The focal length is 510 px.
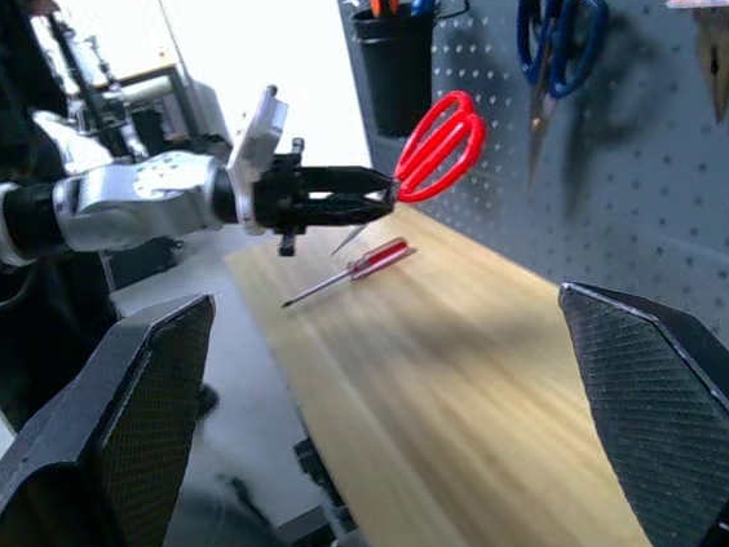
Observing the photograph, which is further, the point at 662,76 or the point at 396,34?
the point at 396,34

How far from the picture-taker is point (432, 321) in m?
0.525

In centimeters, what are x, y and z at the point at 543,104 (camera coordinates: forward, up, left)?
(40.2, 13.2, -13.9)

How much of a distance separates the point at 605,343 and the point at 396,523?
0.977ft

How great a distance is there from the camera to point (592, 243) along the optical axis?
0.458 m

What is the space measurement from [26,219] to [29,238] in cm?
1.6

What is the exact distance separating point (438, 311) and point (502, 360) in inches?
3.98

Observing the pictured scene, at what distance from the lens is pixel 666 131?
0.348 m

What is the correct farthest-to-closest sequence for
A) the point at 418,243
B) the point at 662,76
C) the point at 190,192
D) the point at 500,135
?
1. the point at 418,243
2. the point at 500,135
3. the point at 190,192
4. the point at 662,76

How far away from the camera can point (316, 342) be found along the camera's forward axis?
1.767 ft

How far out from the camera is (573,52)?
371 millimetres

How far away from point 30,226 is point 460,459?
1.243ft

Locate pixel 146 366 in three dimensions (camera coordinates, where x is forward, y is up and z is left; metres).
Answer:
(0.069, -0.013, 0.030)

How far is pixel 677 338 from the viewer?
0.237 ft

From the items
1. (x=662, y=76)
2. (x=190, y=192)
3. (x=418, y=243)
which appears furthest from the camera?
(x=418, y=243)

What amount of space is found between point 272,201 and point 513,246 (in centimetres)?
30.1

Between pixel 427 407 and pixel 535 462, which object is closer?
pixel 535 462

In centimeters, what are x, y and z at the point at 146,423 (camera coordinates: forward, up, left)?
(6.9, -2.1, 3.0)

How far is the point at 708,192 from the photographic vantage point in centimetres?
34.2

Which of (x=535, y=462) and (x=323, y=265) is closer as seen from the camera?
(x=535, y=462)

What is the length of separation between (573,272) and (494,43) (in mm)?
226

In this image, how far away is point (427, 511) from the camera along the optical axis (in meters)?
0.344

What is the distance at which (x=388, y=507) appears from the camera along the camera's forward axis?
1.158 ft
